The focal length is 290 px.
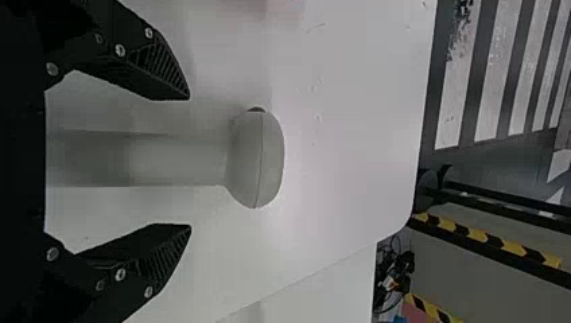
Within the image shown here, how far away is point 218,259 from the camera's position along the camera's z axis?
0.255 metres

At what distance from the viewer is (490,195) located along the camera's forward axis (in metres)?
2.103

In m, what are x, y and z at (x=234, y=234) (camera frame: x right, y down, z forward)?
(-0.049, 0.067, 0.261)

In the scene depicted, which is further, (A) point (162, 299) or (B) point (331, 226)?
(B) point (331, 226)

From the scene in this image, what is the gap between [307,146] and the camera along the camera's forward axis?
0.969 feet

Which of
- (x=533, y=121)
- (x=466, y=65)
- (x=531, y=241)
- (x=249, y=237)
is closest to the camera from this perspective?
(x=249, y=237)

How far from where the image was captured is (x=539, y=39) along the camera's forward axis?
3.190m

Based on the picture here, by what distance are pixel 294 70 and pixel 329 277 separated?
302 millimetres

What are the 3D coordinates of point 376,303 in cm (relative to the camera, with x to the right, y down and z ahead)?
(57.2, 95.1, 192.8)

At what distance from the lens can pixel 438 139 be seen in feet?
7.020

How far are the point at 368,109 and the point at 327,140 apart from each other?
73mm

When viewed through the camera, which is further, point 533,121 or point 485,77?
point 533,121

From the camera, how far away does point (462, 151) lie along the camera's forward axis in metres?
2.463

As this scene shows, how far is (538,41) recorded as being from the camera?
3.181m

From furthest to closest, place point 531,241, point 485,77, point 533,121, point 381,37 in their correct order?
point 533,121
point 485,77
point 531,241
point 381,37

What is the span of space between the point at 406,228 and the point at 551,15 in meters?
3.229

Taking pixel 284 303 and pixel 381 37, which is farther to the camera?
pixel 284 303

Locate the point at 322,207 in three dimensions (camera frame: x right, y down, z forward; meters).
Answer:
(0.036, 0.053, 0.328)

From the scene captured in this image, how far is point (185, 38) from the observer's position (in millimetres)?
203

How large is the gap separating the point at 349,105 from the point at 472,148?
2756 mm

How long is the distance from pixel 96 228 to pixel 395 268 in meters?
2.139

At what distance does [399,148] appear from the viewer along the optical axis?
40.5 centimetres

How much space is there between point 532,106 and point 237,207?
14.888 ft
